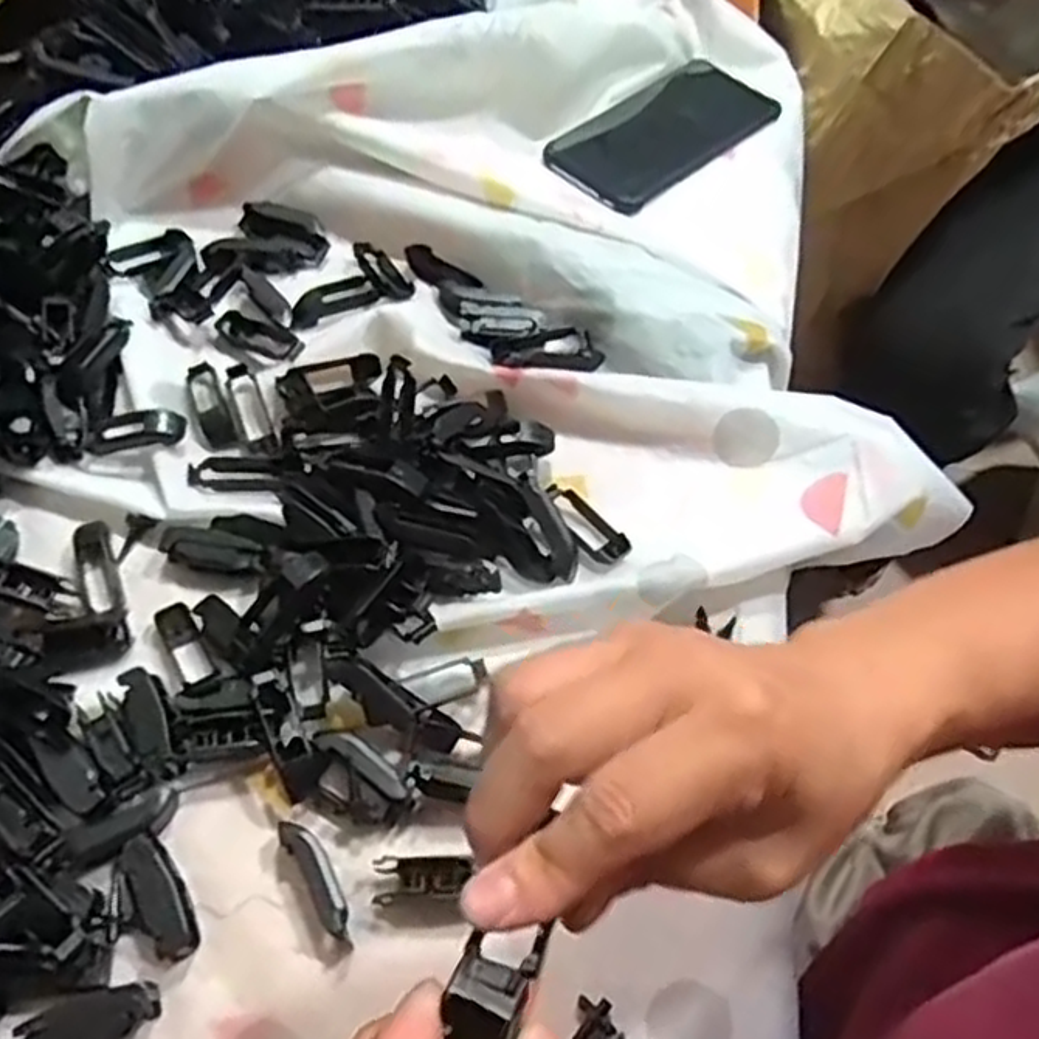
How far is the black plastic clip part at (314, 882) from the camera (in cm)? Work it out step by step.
Edge pixels: (288, 820), (349, 944)
Physical size across the view ~ 5.7 cm
Size in the image = sqrt((349 - 288)**2 + (944 - 820)**2) = 138 px
Focal length ~ 940 px
Depth = focal length * physical size / size in the image = 940 * 5.7 / 138 = 38.8 cm
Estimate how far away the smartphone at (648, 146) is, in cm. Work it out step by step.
Edge pixels: (544, 161), (780, 105)
Physical size across the view ~ 15.8 cm
Size in the image = sqrt((780 - 544)**2 + (161 - 105)**2) = 243 px
Depth = focal length * physical size / size in the image = 940 * 15.8 / 243 = 61.1 cm
